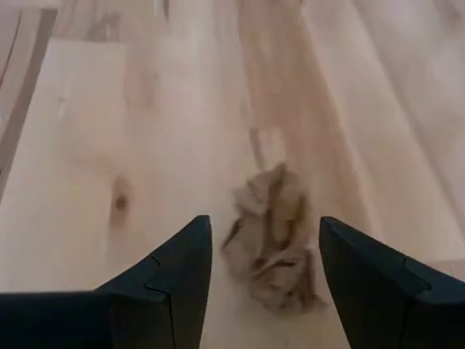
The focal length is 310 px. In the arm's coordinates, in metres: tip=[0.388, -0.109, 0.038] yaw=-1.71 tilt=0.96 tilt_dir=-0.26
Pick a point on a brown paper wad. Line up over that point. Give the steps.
Brown paper wad: at (269, 249)
Where the gripper would land: (256, 255)
Gap right in the picture ≈ 0.004 m
Gap up in the picture ≈ 0.002 m
Picture right, in the arm's axes = (cos(yaw), sin(yaw)) = (cos(-1.71), sin(-1.71)) = (-0.139, -0.990)
Picture up, in the arm's axes = (-sin(yaw), cos(yaw)) = (0.990, -0.139)
Move = gap right × picture right + gap up × picture up = 0.004 × (-0.139, -0.990) + 0.002 × (0.990, -0.139) = (0.001, -0.004) m
Goal = tip + move = (0.388, -0.109) + (0.001, -0.004) = (0.389, -0.113) m
Distance to move = √(0.001² + (-0.004)²) = 0.004 m
Lined up before moving (within 0.02 m)? 0.004 < 0.02, so yes
